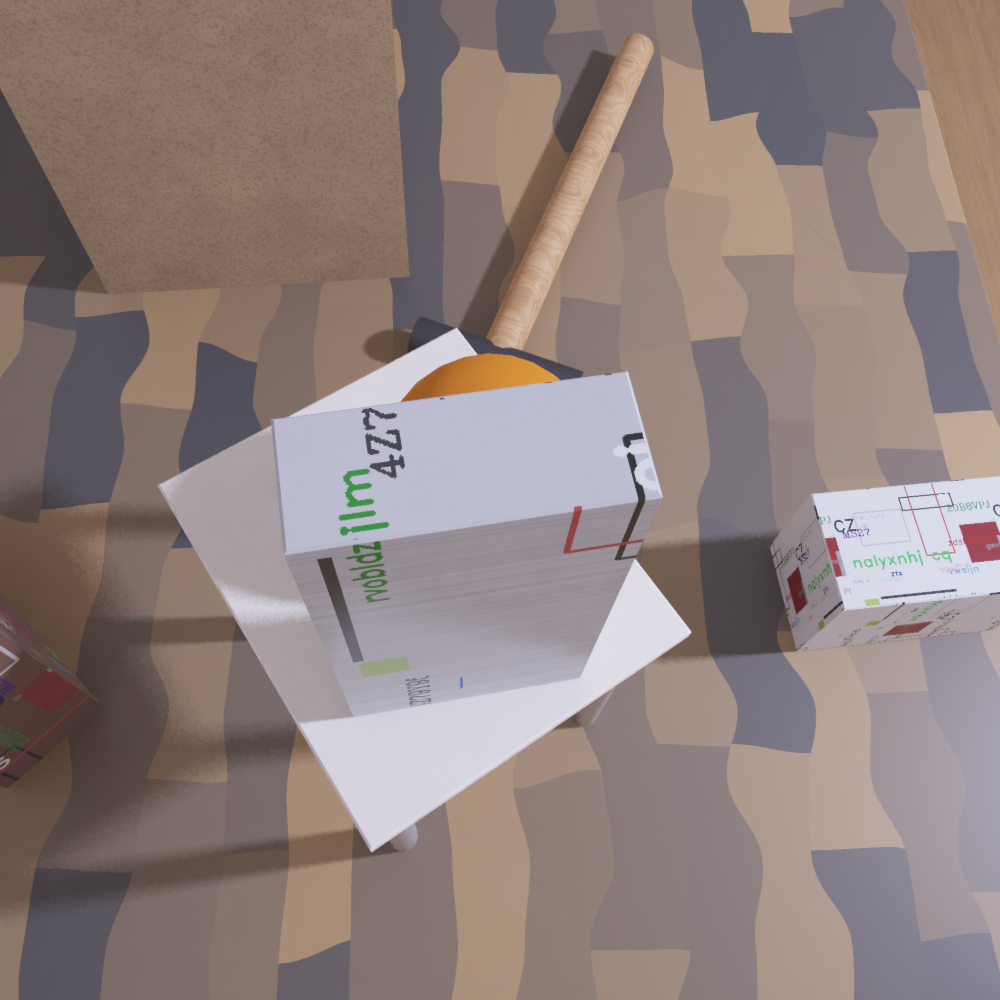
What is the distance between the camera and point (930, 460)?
2.026ft

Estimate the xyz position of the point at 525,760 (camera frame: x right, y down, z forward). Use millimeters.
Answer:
(14, 142, 527)

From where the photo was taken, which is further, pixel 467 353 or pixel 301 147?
pixel 301 147

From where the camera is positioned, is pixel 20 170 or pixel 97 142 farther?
pixel 20 170

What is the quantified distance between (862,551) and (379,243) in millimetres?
352

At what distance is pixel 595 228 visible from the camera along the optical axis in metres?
0.686

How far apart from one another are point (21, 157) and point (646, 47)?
46.5 centimetres

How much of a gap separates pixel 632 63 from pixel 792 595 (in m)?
0.420

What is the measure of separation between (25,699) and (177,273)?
0.976 ft

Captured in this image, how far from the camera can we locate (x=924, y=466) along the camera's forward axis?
2.019 feet

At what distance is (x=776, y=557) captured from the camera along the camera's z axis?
57.7 centimetres

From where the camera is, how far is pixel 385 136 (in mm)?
546

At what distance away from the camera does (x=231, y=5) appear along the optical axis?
1.516 feet

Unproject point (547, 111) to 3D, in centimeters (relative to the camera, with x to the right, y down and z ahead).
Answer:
(3.6, -29.4, 73.1)

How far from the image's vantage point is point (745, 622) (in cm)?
56.6

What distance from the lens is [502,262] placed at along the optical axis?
66.9 centimetres

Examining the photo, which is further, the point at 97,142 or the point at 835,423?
the point at 835,423
